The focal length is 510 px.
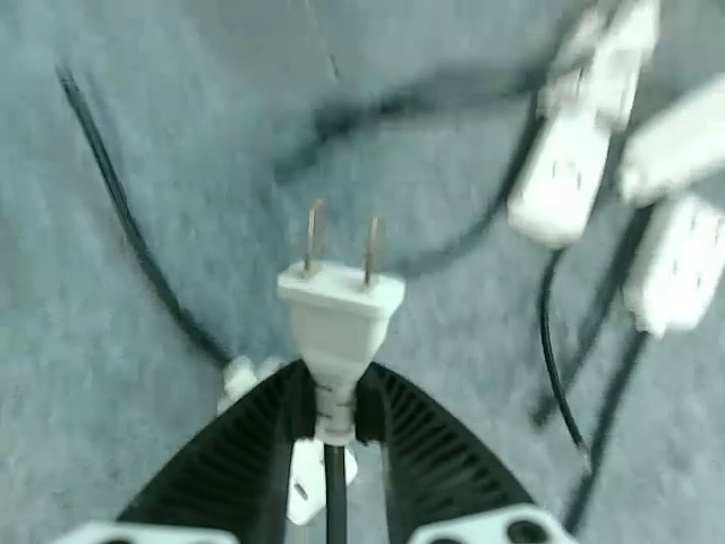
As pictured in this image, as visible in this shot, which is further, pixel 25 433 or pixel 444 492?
pixel 25 433

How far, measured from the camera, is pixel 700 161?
0.214 m

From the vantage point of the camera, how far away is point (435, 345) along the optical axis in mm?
212

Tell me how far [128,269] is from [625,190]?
21.1 centimetres

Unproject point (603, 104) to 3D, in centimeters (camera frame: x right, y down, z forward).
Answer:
(9.8, -7.2, 22.2)

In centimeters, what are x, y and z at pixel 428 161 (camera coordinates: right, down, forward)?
(2.4, -4.9, 22.5)

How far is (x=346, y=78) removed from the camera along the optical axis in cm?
22.5

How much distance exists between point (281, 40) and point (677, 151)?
0.175m

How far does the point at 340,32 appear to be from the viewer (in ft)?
0.748

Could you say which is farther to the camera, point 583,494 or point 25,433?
point 583,494

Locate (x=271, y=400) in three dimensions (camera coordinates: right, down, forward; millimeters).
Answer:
(-22, 27, 108)

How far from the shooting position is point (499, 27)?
24.0 centimetres

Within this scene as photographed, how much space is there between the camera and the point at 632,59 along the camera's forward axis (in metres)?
0.219

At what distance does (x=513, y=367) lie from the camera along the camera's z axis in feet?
0.703

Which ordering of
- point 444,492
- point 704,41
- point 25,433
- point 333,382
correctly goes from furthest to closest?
point 704,41 → point 25,433 → point 333,382 → point 444,492

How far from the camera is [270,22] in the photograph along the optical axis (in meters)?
0.224

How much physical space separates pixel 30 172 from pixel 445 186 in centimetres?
16.8

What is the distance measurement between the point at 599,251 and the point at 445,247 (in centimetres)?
7.1

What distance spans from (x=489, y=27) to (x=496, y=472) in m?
0.213

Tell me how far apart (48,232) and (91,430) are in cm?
7.7

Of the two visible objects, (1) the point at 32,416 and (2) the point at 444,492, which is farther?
(1) the point at 32,416

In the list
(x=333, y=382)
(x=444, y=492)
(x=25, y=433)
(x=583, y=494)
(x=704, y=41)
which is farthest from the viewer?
(x=704, y=41)

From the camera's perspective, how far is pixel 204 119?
214mm
